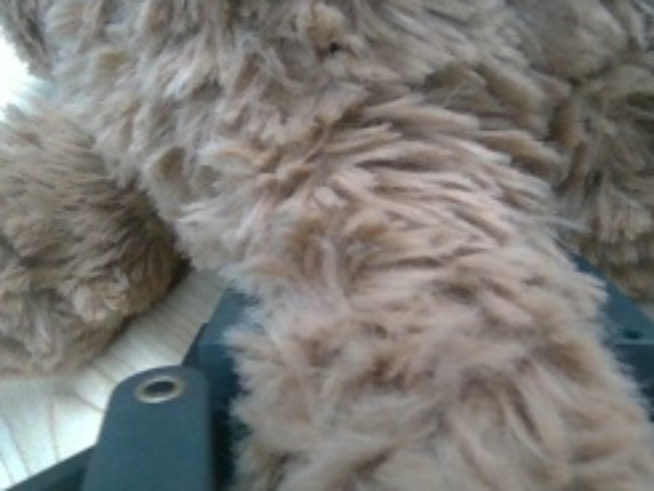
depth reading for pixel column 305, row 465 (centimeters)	6
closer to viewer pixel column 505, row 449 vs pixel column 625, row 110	pixel column 505, row 449
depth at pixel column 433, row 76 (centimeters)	8
